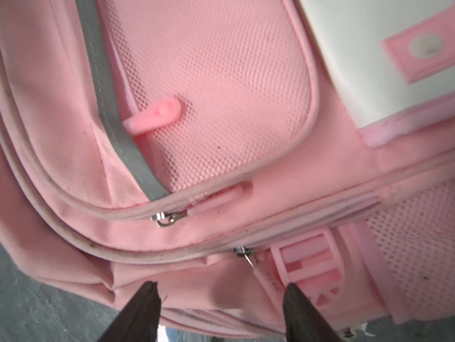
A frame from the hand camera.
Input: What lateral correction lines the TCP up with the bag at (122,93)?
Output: left 0.049 metres
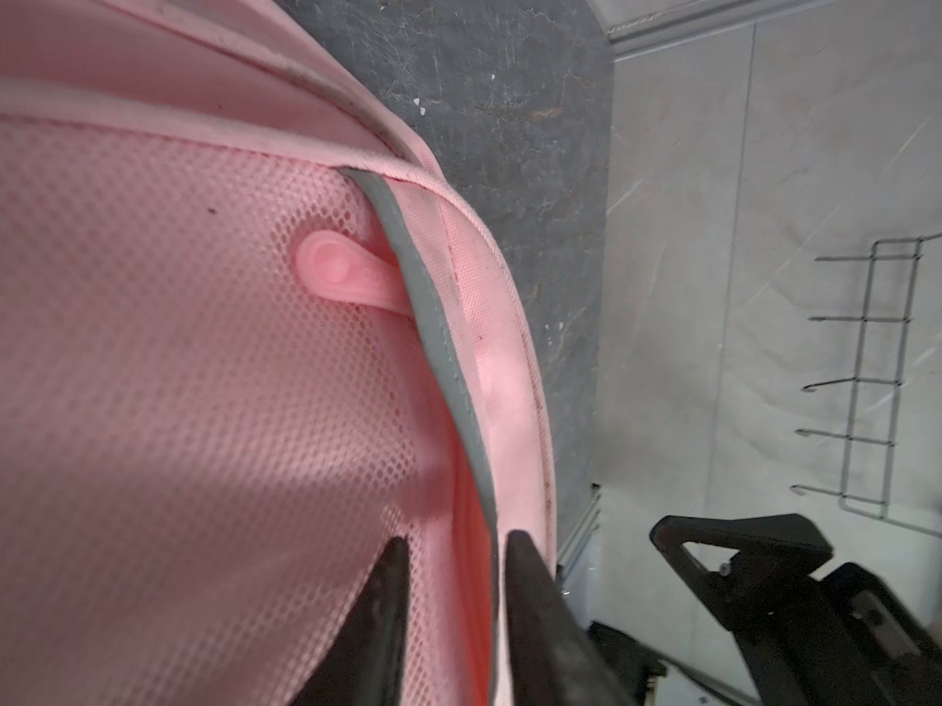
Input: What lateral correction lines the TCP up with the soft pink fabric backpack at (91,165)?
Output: left 0.057 metres
